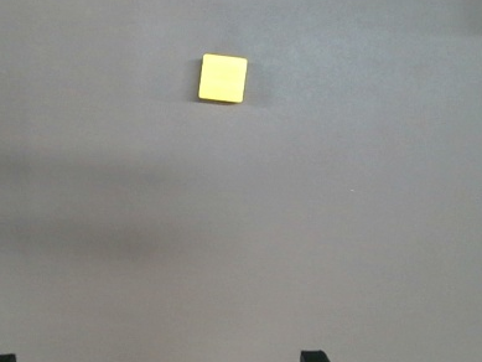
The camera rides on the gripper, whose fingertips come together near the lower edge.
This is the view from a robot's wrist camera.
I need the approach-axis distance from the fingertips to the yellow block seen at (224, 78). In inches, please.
15.6 inches

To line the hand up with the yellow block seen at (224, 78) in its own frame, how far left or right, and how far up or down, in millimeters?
52 millimeters to the right, then 137 millimeters up

